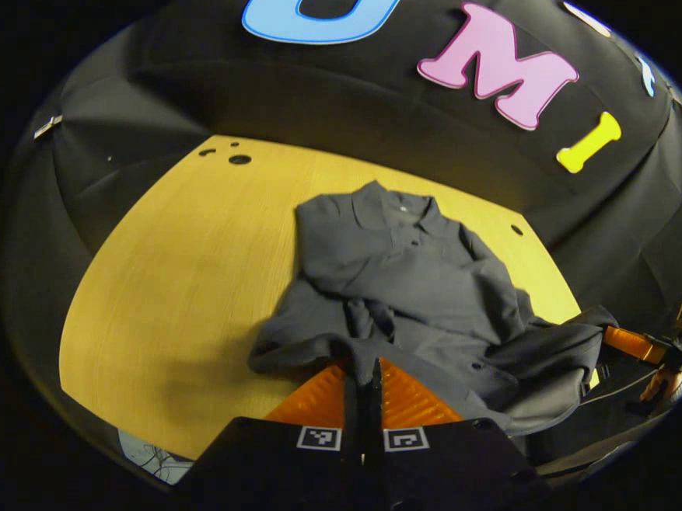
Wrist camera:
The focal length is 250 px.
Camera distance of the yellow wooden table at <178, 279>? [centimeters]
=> 29.1 cm
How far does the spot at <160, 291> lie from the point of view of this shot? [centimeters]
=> 26.9 cm
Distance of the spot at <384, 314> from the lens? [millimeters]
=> 285 mm
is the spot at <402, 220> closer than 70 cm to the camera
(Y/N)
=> Y
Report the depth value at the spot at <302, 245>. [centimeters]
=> 36.4 cm
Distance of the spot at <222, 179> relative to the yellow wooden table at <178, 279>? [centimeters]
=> 27.9 cm
